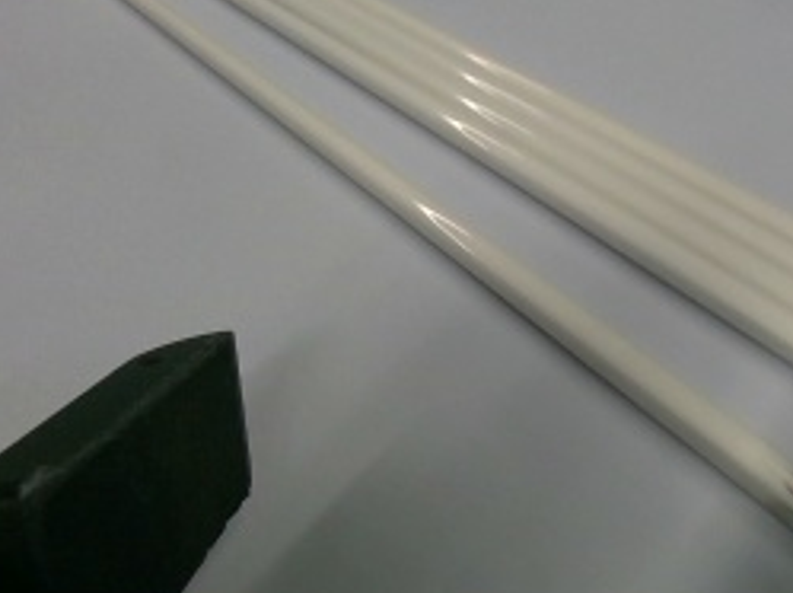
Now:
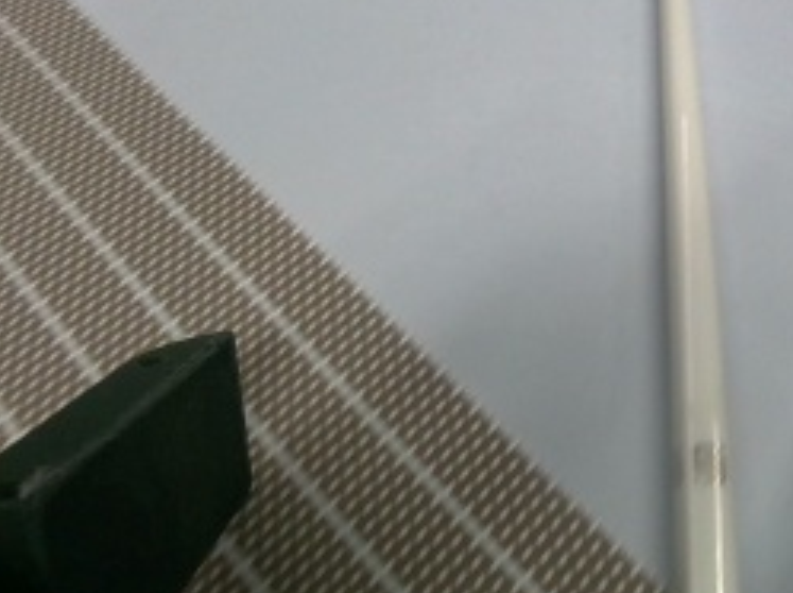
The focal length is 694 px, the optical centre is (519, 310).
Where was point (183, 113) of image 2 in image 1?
out of view
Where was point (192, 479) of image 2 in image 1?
on the gripper
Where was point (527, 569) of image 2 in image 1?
out of view
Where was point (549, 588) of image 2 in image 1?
out of view
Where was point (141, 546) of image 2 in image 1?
on the gripper
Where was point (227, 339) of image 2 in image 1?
on the gripper
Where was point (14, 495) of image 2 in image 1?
on the gripper
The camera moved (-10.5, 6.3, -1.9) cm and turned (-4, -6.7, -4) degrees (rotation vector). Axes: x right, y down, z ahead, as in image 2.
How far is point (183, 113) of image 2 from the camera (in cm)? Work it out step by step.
In image 1: out of view, so can't triangulate
Depth ≈ 12.9 cm
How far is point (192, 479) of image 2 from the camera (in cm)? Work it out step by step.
In image 1: it moves with the camera, so can't triangulate
Depth ≈ 7.3 cm
